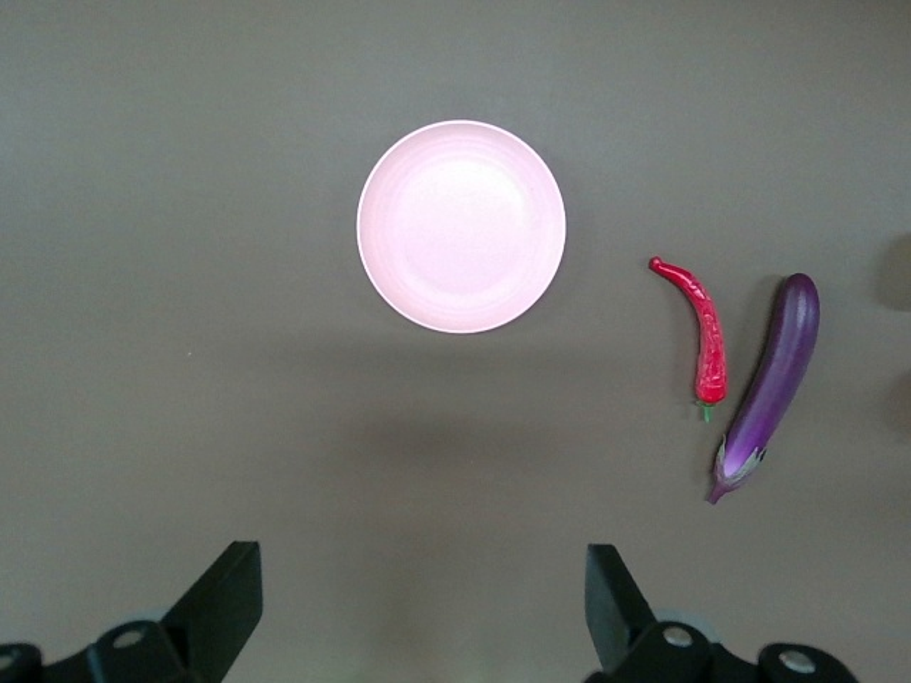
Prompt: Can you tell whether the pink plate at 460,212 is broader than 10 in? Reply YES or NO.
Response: NO.

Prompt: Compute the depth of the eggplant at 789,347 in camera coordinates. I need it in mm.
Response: I'd say 531 mm.

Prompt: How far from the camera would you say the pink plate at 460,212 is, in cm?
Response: 53.5 cm from the camera.

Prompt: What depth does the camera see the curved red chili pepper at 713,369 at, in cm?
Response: It's about 54.7 cm away.

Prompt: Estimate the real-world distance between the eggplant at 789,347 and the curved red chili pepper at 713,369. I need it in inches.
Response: About 2.8 in, straight-line.

